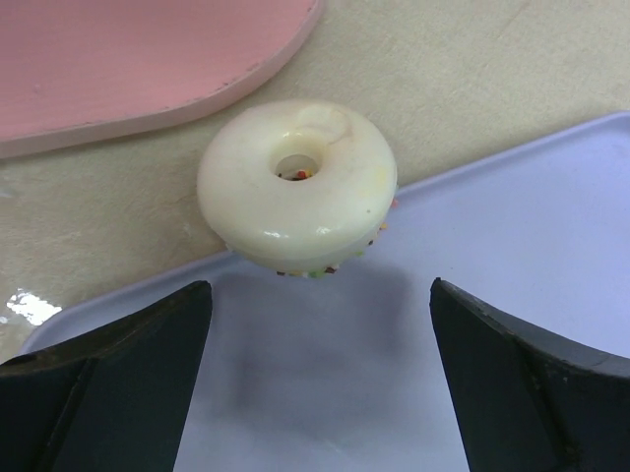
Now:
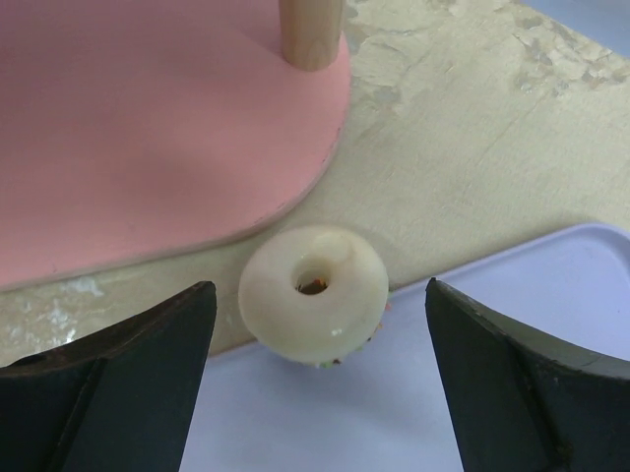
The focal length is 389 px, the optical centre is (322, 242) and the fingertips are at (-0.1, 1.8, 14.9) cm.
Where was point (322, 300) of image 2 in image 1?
[312, 187]
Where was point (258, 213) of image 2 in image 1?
[221, 77]
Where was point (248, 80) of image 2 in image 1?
out of view
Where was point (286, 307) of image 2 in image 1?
[265, 197]
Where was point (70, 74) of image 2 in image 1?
out of view
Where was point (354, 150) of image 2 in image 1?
[346, 15]
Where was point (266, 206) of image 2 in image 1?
[232, 67]
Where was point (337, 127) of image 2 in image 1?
out of view
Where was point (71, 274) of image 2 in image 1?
out of view
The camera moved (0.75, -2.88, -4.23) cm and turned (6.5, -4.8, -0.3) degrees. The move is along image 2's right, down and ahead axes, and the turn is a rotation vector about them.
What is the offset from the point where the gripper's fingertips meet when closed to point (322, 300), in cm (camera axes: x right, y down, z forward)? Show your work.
In image 1: (312, 187)
Lens distortion: small
Without the rotation = (312, 187) rotated by (-6.5, 4.8, 0.3) degrees = (345, 232)
Disparity in y = 232 - 300 = -68 px
Pixels from centre = 232 - 242 = -10 px
Depth = (focal length × move down - pixels from centre × move ahead) / disparity = (389 × (-2.88) - (-10) × (-4.23)) / (-68) = (-1120.32 - 42.3) / (-68) = -1162.62 / (-68) = 17.1 cm
Right of the camera = (x - centre x) × depth / focal length = (322 - 322) × 17.1 / 389 = 0.0 cm
Down from the camera = (y - centre y) × depth / focal length = (300 - 242) × 17.1 / 389 = 2.5 cm
Offset = (right, down, depth) - fingertips = (0.0, 2.5, 17.1) - (-0.1, 1.8, 14.9) = (0.1, 0.7, 2.2) cm
Would the fingertips close on that exact spot? no
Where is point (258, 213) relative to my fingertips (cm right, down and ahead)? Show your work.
In image 1: (221, 77)
Lens distortion: small
Without the rotation = (221, 77) rotated by (-6.5, 4.8, 0.3) degrees = (259, 129)
Disparity in y = 129 - 213 = -84 px
Pixels from centre = 129 - 242 = -113 px
Depth = (focal length × move down - pixels from centre × move ahead) / disparity = (389 × (-2.88) - (-113) × (-4.23)) / (-84) = (-1120.32 - 477.99) / (-84) = -1598.31 / (-84) = 19.0 cm
Right of the camera = (x - centre x) × depth / focal length = (258 - 322) × 19.0 / 389 = -3.1 cm
Down from the camera = (y - centre y) × depth / focal length = (213 - 242) × 19.0 / 389 = -1.4 cm
Offset = (right, down, depth) - fingertips = (-3.1, -1.4, 19.0) - (-0.1, 1.8, 14.9) = (-3.0, -3.2, 4.1) cm
Would the fingertips close on that exact spot? no
